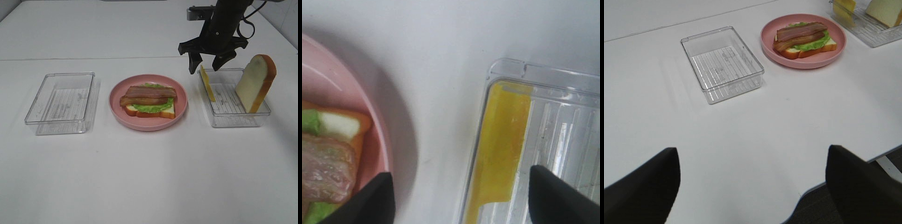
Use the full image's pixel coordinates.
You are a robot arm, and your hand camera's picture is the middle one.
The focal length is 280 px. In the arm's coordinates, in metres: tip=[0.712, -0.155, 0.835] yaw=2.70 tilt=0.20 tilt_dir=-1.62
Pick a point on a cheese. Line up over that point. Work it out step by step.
Cheese: pixel (499, 149)
Going straight down, the gripper lands at: (463, 134)
Gap right in the picture ≈ 0.028 m
Gap up in the picture ≈ -0.007 m
Picture right, in the arm's axes = (cos(yaw), sin(yaw)) = (cos(2.70), sin(2.70)) = (-0.904, 0.427)
Picture up, in the arm's axes = (-sin(yaw), cos(yaw)) = (-0.427, -0.904)
Move = gap right × picture right + gap up × picture up = 0.028 × (-0.904, 0.427) + (-0.007) × (-0.427, -0.904) = (-0.022, 0.018) m
Target = tip + move = (0.712, -0.155) + (-0.022, 0.018) = (0.690, -0.137) m
Length of the move = √((-0.022)² + 0.018²) = 0.028 m
Lined up already (within 0.02 m)? 0.028 ≥ 0.02, so no
